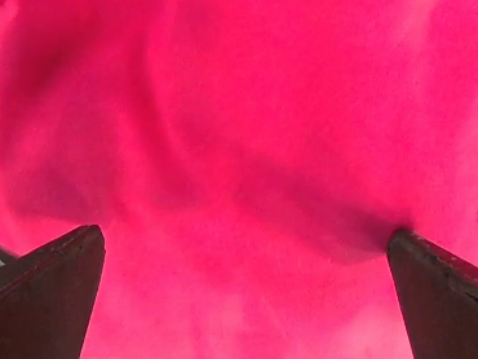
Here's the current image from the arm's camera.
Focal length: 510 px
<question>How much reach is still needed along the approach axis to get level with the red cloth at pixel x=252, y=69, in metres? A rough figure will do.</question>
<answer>0.02</answer>
